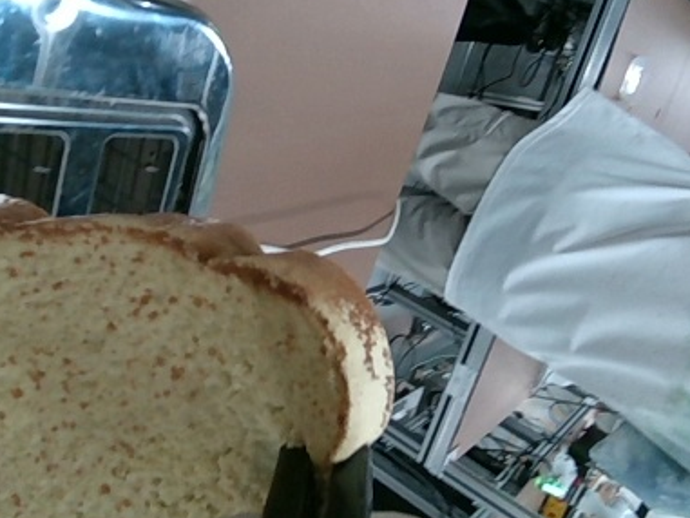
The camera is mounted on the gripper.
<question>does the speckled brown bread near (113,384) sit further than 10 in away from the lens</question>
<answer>No.</answer>
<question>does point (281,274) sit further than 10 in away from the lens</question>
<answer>No.</answer>
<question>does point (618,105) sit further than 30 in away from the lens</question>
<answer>Yes.</answer>
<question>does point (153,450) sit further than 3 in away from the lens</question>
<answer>Yes.</answer>
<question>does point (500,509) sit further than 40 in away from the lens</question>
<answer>Yes.</answer>
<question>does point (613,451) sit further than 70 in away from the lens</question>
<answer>No.</answer>
